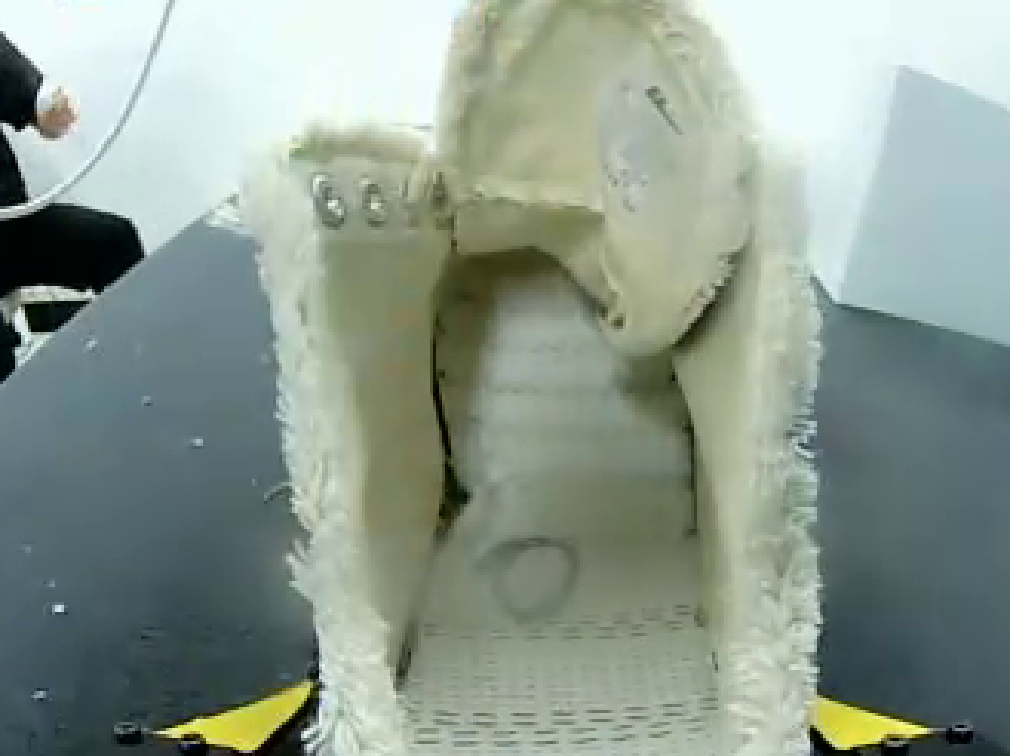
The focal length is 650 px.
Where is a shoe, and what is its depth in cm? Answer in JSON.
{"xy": [551, 514], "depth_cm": 15.3}
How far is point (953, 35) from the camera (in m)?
0.942
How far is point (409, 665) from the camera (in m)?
0.121
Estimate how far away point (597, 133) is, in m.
0.135
